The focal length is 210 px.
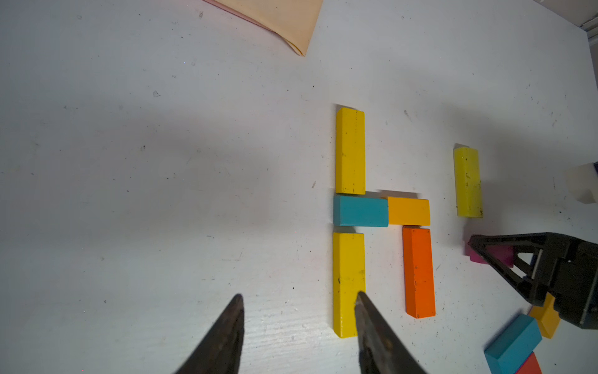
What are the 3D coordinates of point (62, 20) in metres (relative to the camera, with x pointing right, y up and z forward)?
(-0.198, 0.129, 0.176)

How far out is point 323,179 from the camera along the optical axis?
22.9 cm

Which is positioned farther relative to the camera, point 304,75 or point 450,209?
point 450,209

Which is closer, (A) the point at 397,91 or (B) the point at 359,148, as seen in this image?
(B) the point at 359,148

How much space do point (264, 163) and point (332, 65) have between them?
0.143 meters

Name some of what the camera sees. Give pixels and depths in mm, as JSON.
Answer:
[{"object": "amber block", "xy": [408, 211], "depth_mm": 242}, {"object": "orange block", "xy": [418, 271], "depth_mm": 235}, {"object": "teal block", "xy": [360, 211], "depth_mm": 221}]

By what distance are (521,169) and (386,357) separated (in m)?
0.447

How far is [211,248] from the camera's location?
0.612 feet

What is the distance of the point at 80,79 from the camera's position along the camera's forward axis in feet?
0.571

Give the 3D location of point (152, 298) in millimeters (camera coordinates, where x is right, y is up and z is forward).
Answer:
(-117, -86, 168)

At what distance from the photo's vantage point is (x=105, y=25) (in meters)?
0.185

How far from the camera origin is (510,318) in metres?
0.287

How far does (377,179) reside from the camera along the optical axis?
0.252 m

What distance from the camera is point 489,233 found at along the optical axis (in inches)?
11.74

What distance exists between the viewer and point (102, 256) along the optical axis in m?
0.162

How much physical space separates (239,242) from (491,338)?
34.4 centimetres

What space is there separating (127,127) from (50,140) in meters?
0.051
